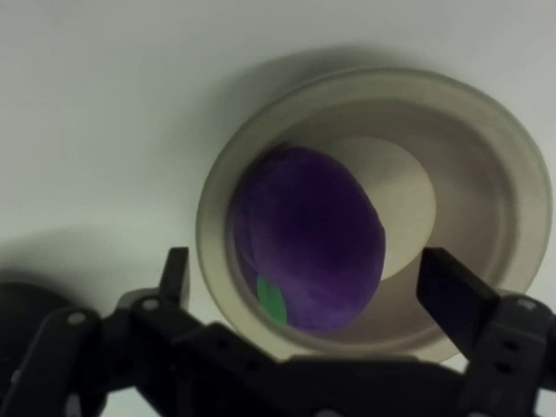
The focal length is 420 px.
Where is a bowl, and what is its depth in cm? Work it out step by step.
Location: (405, 112)
Endpoints: (198, 211), (550, 217)
Span in pixels = sqrt((550 - 198)^2 + (217 - 211)^2) = 352 px
True span: about 15.0 cm
Distance = focal length * true span / span in pixels = 420 * 15.0 / 352 = 17.9 cm
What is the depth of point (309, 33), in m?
0.199
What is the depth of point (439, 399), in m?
0.084
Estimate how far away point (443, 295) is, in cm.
14.2
